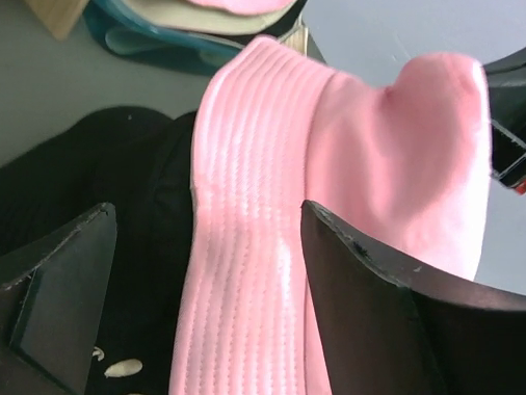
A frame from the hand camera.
Input: How far must the jaws travel forward to reach the level of the pink brim at 292,131?
Output: 6.3 cm
Input: Which way is the pink brim at 292,131 from the gripper, left or right?
Output: Right
